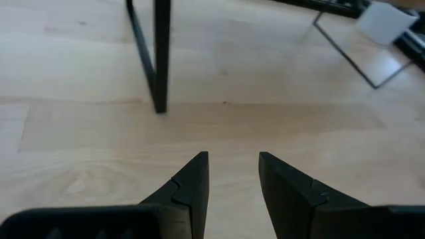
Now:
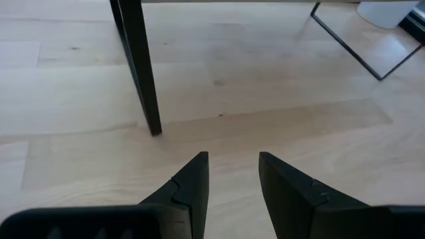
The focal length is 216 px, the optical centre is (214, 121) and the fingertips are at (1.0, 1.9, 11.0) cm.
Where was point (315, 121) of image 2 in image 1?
[313, 119]
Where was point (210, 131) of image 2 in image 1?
[213, 116]
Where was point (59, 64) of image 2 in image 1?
[66, 35]
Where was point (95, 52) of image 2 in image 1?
[103, 29]
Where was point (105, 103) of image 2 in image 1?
[110, 77]
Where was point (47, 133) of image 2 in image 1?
[48, 99]
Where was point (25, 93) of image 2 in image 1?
[29, 57]
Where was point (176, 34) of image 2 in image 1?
[184, 24]
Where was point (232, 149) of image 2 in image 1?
[232, 135]
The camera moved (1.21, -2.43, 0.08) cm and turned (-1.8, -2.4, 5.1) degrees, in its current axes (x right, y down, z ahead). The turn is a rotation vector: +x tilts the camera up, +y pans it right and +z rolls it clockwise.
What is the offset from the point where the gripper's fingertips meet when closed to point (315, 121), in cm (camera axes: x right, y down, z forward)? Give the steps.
Same point in image 1: (313, 119)
Lens distortion: small
With the camera's turn undone = (313, 119) rotated by (1.8, 2.4, -5.1) degrees = (323, 103)
Disparity in y = 103 - 121 = -18 px
Pixels from centre = 103 - 121 = -18 px
Depth = (focal length * move down - pixels from centre * move ahead) / disparity = (216 * (-2.43) - (-18) * 0.08) / (-18) = (-524.88 - (-1.44)) / (-18) = -523.44 / (-18) = 29.1 cm
Right of the camera ≈ 13.8 cm
Down from the camera ≈ 0.0 cm
Offset = (right, down, depth) - fingertips = (13.8, 0.0, 29.1) - (1.0, 1.9, 11.0) = (12.8, -1.9, 18.1) cm
Would the fingertips close on that exact spot? no
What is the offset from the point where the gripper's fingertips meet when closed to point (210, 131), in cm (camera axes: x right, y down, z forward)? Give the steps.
Same point in image 1: (213, 116)
Lens distortion: small
With the camera's turn undone = (213, 116) rotated by (1.8, 2.4, -5.1) degrees = (221, 109)
Disparity in y = 109 - 131 = -22 px
Pixels from centre = 109 - 121 = -12 px
Depth = (focal length * move down - pixels from centre * move ahead) / disparity = (216 * (-2.43) - (-12) * 0.08) / (-22) = (-524.88 - (-0.96)) / (-22) = -523.92 / (-22) = 23.8 cm
Right of the camera = (x - centre x) * depth / focal length = (210 - 214) * 23.8 / 216 = -0.4 cm
Down from the camera = (y - centre y) * depth / focal length = (131 - 121) * 23.8 / 216 = 1.1 cm
Offset = (right, down, depth) - fingertips = (-0.4, 1.1, 23.8) - (1.0, 1.9, 11.0) = (-1.4, -0.8, 12.8) cm
Would the fingertips close on that exact spot? no
